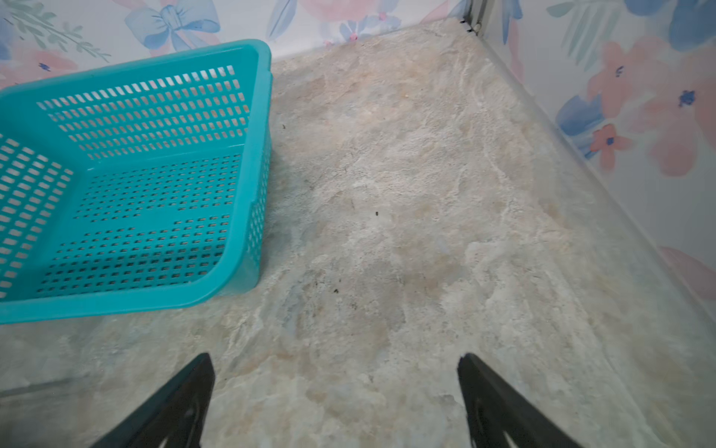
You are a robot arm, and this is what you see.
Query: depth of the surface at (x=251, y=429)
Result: The depth is 8.8 in.
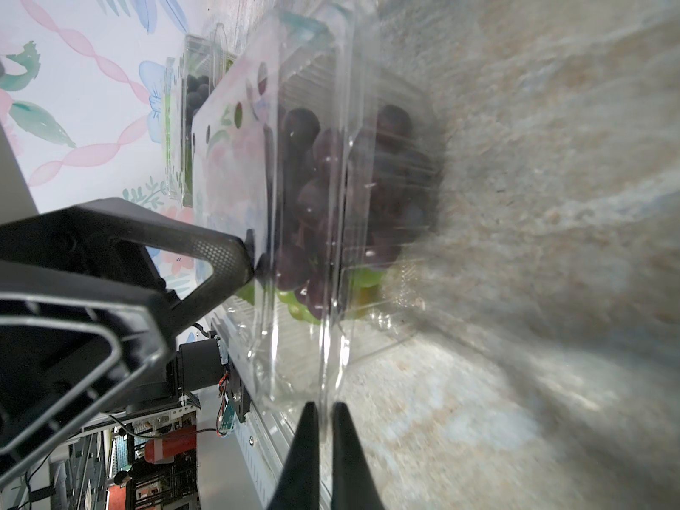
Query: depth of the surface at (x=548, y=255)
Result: The depth is 3.9 in.
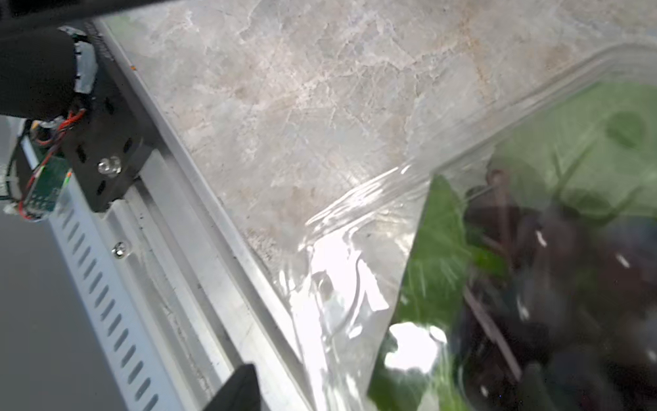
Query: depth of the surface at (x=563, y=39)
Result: The depth is 6.7 in.
